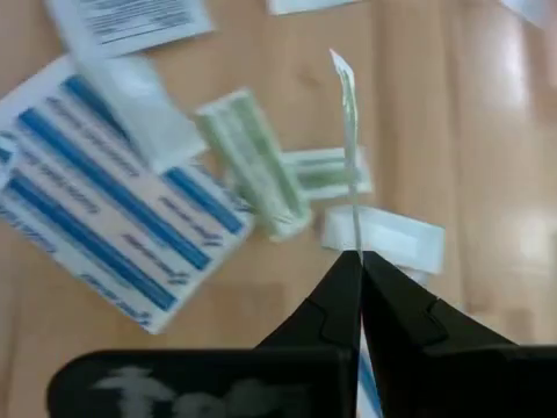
Relative to the camera, the blue-striped packet at 114,221 sits at a depth of 5 inches.
The width across the pale green oblong packet at 253,163 works out to 1 inch.
The actual distance between the blue-striped packet at 114,221 and the pale green oblong packet at 253,163 is close to 2 inches.
